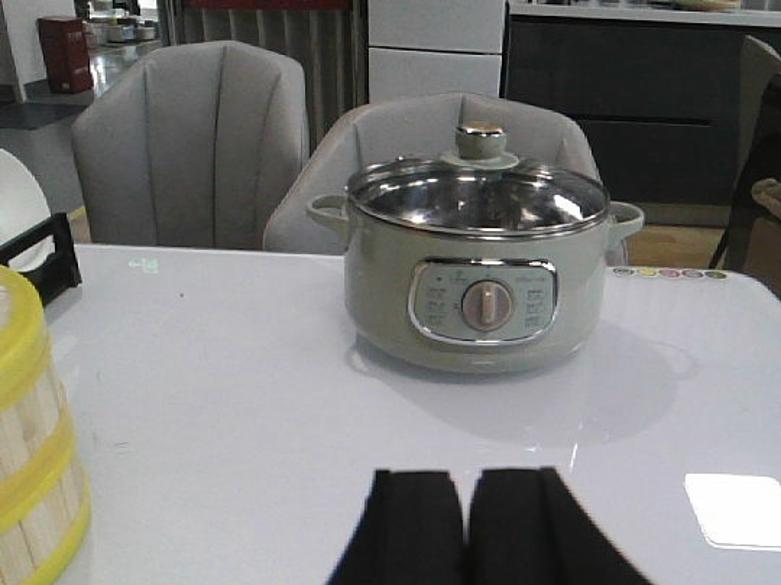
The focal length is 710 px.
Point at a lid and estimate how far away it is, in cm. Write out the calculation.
Pixel: (478, 191)
Edge pixels: (370, 167), (608, 197)
Apparent size = √((608 - 370)² + (197 - 167)²) = 240 px
Real size ≈ 22.3 cm
Depth = focal length × real size / apparent size = 710 × 22.3 / 240 = 66.0 cm
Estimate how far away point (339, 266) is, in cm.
84.6
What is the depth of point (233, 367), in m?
0.63
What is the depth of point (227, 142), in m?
1.46
